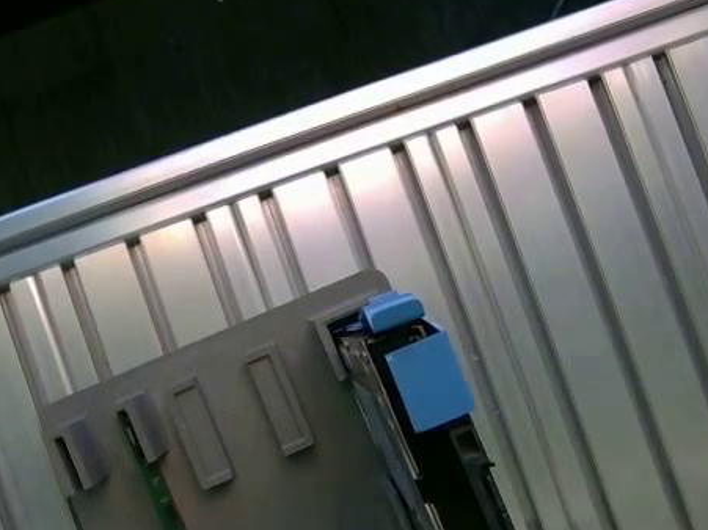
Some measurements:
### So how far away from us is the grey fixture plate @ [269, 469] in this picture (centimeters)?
32.4 centimeters

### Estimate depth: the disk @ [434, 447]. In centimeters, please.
19.3 centimeters

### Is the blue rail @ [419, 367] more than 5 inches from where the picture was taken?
Yes

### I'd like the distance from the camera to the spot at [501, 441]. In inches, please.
13.6 inches

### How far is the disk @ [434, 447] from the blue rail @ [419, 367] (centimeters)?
2.7 centimeters

